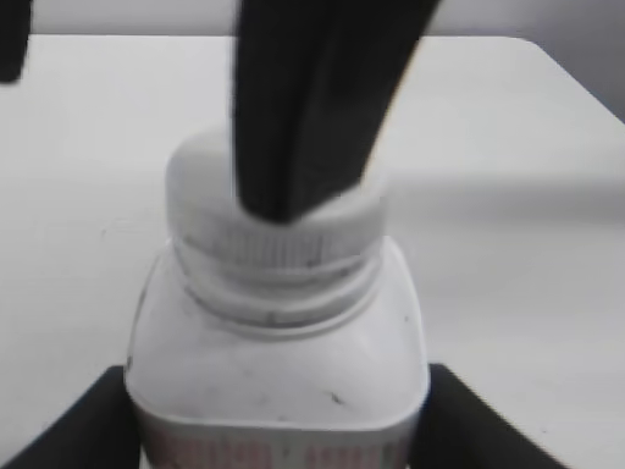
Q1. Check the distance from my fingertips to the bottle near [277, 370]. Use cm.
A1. ~2.5 cm.

